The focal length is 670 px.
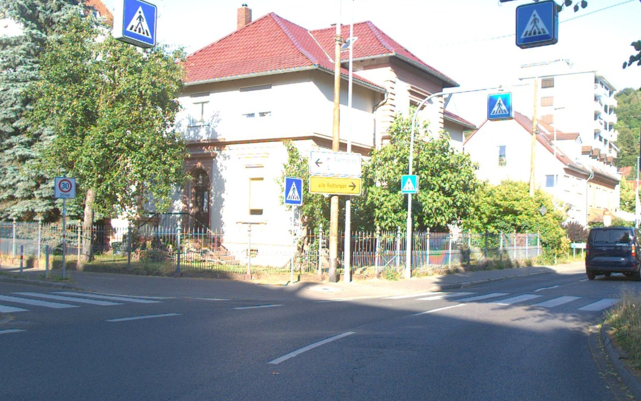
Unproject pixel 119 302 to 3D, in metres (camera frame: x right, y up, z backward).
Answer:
(-4.58, -2.21, -15.43)

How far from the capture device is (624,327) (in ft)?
29.8

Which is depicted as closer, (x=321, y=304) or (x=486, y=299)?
(x=321, y=304)

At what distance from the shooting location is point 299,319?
40.8ft

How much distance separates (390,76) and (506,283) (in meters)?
10.0

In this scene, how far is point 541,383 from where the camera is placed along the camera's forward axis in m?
7.04

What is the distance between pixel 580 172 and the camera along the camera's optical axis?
6265 cm

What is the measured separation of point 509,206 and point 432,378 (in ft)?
105

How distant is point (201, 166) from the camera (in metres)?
28.6

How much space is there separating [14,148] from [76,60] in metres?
7.49

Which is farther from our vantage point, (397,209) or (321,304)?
(397,209)

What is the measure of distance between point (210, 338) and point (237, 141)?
17.9 metres

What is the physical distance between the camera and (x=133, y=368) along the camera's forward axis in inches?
296

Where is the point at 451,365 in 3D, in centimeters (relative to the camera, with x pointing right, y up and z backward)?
(156, -187, -795)

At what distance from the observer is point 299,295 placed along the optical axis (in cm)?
1831

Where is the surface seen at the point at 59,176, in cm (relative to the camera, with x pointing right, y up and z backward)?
(-906, 78, -2367)

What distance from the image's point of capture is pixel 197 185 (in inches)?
1164

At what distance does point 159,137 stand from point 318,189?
8206mm

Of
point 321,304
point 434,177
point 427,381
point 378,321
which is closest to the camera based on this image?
point 427,381

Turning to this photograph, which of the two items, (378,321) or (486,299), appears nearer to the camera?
(378,321)

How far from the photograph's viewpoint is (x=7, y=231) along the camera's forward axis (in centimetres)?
2933

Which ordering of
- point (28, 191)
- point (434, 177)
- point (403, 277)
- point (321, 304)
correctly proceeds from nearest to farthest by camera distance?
point (321, 304)
point (403, 277)
point (434, 177)
point (28, 191)

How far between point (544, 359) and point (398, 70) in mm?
22607
